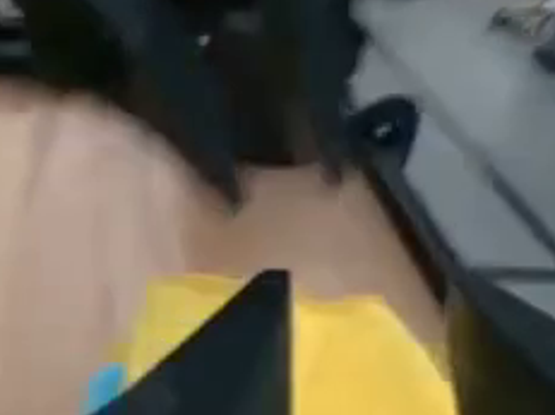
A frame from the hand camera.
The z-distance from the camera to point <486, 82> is 3.61 m.
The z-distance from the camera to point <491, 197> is 2.61 m.
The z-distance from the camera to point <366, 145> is 0.61 m.
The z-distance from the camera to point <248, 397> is 0.08 m.
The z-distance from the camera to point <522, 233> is 2.44 m.
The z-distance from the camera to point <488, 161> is 2.83 m.
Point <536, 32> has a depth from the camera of 3.97 m.
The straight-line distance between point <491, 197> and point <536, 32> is 1.73 m.
